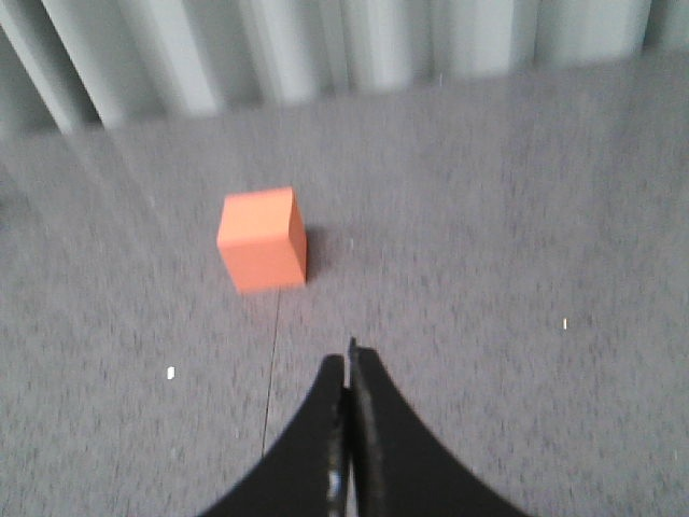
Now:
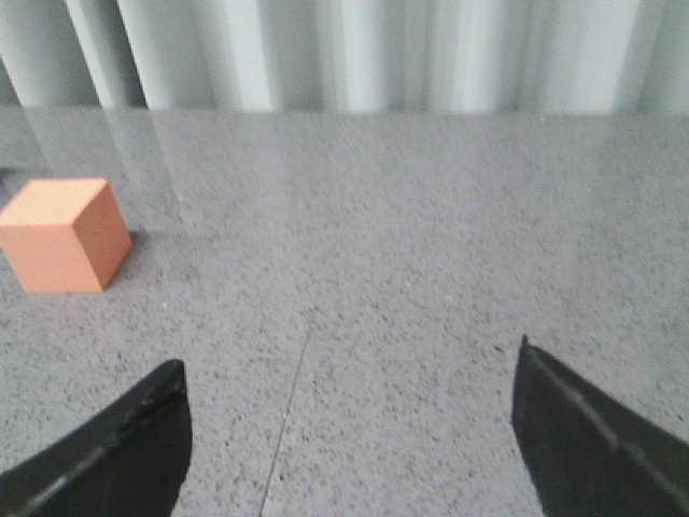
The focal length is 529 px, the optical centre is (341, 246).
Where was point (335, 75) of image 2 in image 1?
[268, 70]
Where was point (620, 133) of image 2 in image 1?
[515, 87]
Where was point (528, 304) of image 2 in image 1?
[445, 242]
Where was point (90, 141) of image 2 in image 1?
[60, 163]
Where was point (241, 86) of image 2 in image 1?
[186, 92]
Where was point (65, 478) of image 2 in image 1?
on the gripper
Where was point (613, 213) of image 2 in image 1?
[509, 159]
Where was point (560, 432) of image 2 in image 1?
on the gripper
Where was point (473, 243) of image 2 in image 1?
[401, 201]
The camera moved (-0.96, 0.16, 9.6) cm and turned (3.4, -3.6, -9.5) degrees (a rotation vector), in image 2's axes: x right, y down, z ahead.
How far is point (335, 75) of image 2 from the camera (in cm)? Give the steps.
Match in image 1: (268, 70)
Lens distortion: small
Corrected for the turn = (268, 70) rotated by (-3.4, 3.6, 9.5) degrees = (329, 98)
Disparity in y = 98 − 75 = 23 px
Pixels from centre = 98 − 246 = -148 px
Depth = (focal length × move down − pixels from centre × move ahead) / disparity = (529 × 0.16 − (-148) × 9.6) / 23 = (84.64 − (-1420.8)) / 23 = 1505.44 / 23 = 65.5 cm
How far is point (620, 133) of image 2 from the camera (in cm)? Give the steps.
Match in image 1: (515, 87)
Lens distortion: small
Corrected for the turn = (515, 87) rotated by (-3.4, 3.6, 9.5) degrees = (571, 151)
Disparity in x = 571 − 620 = -49 px
Pixels from centre = 571 − 341 = 230 px
Depth = (focal length × move right − pixels from centre × move ahead) / disparity = (529 × (-0.96) − 230 × 9.6) / (-49) = (-507.84 − 2208) / (-49) = -2715.84 / (-49) = 55.4 cm
